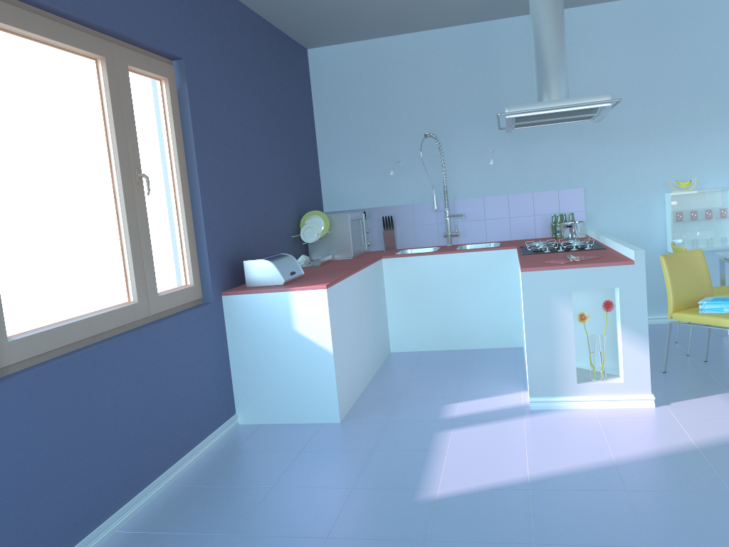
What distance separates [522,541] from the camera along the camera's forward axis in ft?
6.86

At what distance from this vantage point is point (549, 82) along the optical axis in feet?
12.9

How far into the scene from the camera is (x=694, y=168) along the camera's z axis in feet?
15.8

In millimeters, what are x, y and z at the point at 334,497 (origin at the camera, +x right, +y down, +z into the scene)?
(-119, 899, 2536)

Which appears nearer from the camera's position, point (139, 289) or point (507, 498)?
point (507, 498)

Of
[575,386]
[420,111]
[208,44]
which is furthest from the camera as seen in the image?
[420,111]

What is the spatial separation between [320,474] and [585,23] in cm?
397

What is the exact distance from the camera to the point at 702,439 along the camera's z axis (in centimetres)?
275

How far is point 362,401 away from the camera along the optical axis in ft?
12.3

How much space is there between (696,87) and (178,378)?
425 cm

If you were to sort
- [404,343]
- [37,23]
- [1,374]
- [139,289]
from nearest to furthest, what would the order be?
[1,374] < [37,23] < [139,289] < [404,343]

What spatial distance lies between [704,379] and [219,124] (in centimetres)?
309

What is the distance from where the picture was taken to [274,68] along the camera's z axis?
14.8 feet

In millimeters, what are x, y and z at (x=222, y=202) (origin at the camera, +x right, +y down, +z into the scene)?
(-799, -398, 3551)

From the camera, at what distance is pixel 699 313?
352 cm

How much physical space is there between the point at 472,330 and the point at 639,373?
1.65m

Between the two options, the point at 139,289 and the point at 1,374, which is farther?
the point at 139,289

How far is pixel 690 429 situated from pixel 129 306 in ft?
8.40

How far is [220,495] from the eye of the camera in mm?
2657

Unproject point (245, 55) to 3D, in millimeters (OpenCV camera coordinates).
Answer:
(-759, -1384, 4017)

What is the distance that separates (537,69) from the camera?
3.96 metres

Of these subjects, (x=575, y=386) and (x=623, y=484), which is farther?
(x=575, y=386)

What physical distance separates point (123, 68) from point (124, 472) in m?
1.72
